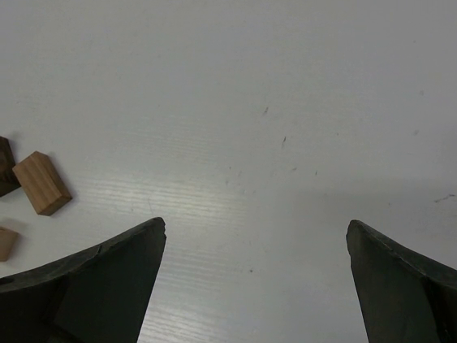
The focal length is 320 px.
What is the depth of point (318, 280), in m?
0.270
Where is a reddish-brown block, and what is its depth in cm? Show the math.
Position in the image: (38, 177)
Edges: (26, 157), (57, 209)
Span in the image = sqrt((57 - 26)^2 + (209 - 157)^2) = 61 px
True span ≈ 6.1 cm
Distance = focal length * true span / span in the image = 320 * 6.1 / 61 = 32.0 cm
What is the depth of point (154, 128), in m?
0.319
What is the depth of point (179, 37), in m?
0.338
